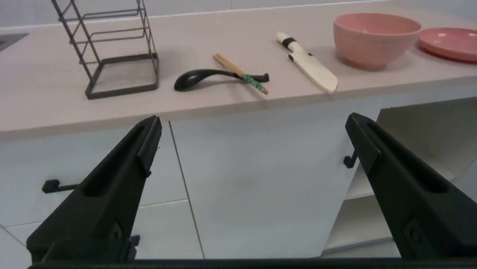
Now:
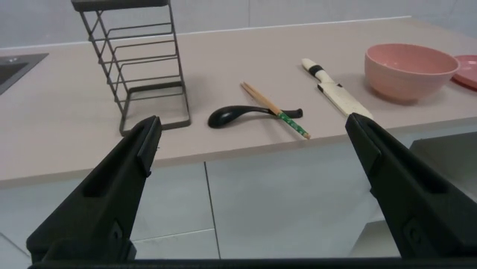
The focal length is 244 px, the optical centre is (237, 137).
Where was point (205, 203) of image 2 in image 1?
[175, 170]
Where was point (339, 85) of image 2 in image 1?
[309, 54]
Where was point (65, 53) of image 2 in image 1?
[44, 33]
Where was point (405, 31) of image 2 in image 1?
[386, 12]
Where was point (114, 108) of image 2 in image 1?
[83, 76]
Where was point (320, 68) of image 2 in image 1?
[293, 40]
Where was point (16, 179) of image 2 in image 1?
out of view
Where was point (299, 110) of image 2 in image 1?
[266, 75]
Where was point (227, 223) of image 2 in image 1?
[200, 193]
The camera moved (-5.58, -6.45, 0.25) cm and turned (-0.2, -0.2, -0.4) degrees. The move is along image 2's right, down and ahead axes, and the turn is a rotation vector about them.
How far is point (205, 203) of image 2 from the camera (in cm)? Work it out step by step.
Match in image 1: (175, 170)
Lens distortion: small
Corrected for the turn = (175, 170) rotated by (0.2, 0.2, 0.4) degrees = (176, 169)
Shift in y = 169 - 203 = -34 px
Pixels from centre = 169 - 137 = 32 px
Depth = (focal length * move down - pixels from centre * move ahead) / shift = (244 * (-6.45) - 32 * 0.25) / (-34) = (-1573.8 - 8) / (-34) = -1581.8 / (-34) = 46.5 cm
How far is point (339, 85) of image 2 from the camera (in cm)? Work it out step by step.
Match in image 1: (309, 54)
Lens distortion: small
Corrected for the turn = (309, 54) rotated by (0.2, 0.2, 0.4) degrees = (311, 53)
Shift in y = 53 - 85 = -32 px
Pixels from centre = 53 - 137 = -84 px
Depth = (focal length * move down - pixels from centre * move ahead) / shift = (244 * (-6.45) - (-84) * 0.25) / (-32) = (-1573.8 - (-21)) / (-32) = -1552.8 / (-32) = 48.5 cm
